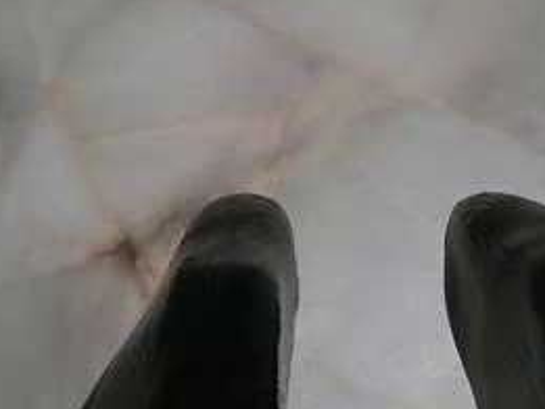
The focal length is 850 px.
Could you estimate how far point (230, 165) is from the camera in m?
0.688

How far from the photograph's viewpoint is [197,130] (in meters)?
0.694

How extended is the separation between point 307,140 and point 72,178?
199 millimetres

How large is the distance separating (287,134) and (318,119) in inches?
1.14

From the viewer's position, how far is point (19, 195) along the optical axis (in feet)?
2.265

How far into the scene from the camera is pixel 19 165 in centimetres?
69.6

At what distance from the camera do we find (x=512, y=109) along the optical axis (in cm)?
68.7

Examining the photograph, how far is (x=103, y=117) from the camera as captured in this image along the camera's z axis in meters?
0.700

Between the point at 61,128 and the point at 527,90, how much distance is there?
39.2 centimetres

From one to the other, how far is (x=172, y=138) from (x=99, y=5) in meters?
0.143

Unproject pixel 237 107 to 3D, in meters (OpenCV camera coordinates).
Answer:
(-0.031, -0.083, 0.696)

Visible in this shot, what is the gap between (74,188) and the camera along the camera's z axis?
27.12 inches

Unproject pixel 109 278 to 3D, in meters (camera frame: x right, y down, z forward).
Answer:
(-0.133, 0.059, 0.674)

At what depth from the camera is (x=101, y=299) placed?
2.203 ft

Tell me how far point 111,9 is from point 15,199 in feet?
0.610

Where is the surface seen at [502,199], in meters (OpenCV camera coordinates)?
(0.026, -0.001, 0.096)

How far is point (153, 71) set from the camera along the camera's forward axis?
0.705m

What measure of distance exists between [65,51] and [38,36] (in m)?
0.031
